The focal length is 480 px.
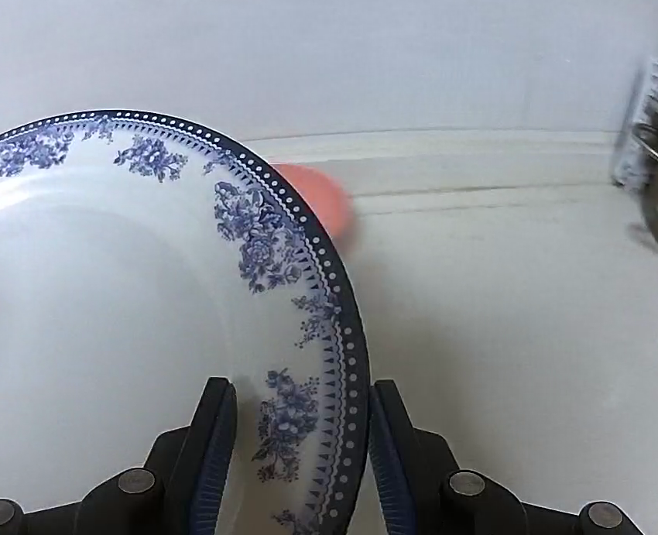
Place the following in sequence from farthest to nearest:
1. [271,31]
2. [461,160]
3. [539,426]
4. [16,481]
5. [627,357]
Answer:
[461,160]
[271,31]
[627,357]
[539,426]
[16,481]

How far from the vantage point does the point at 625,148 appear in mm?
433

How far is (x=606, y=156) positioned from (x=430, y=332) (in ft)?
1.033

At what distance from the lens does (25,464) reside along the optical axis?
0.116m

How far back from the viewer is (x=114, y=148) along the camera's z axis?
0.537 feet

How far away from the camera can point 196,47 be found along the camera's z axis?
339 mm

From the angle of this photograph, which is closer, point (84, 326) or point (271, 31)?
point (84, 326)

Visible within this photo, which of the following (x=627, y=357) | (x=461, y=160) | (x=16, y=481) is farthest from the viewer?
(x=461, y=160)

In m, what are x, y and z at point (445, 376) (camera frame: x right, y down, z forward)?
(0.077, 0.072, 0.302)

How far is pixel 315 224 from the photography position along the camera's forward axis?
14.0 centimetres

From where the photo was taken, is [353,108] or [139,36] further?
[353,108]

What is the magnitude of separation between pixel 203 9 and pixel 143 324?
11.04 inches

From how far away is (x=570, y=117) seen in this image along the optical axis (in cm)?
43.1

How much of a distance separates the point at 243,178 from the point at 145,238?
0.041 m

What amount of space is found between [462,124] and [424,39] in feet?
0.313

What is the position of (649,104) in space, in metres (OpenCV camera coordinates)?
(0.327, -0.162, 0.384)

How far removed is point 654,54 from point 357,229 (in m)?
0.378

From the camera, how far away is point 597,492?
0.234 metres

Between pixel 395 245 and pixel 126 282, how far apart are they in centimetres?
27.7

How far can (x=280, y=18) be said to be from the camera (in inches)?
13.13

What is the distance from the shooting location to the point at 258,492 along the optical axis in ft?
0.348

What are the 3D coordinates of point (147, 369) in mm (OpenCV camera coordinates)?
(-55, 31, 135)
